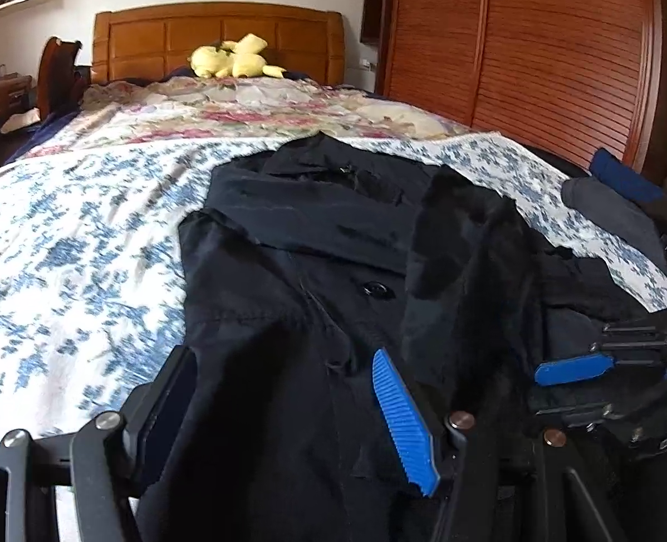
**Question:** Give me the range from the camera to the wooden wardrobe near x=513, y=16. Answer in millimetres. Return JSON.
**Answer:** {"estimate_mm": 833}

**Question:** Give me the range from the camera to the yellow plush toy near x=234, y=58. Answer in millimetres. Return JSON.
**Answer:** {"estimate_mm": 1431}

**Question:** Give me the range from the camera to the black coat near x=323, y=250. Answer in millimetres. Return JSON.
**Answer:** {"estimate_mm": 311}

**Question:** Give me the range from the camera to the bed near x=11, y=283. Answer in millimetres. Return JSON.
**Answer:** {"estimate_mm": 220}

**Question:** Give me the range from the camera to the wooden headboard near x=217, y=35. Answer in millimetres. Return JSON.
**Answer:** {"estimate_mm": 1453}

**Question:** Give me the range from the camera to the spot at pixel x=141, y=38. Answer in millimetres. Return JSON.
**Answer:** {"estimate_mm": 1281}

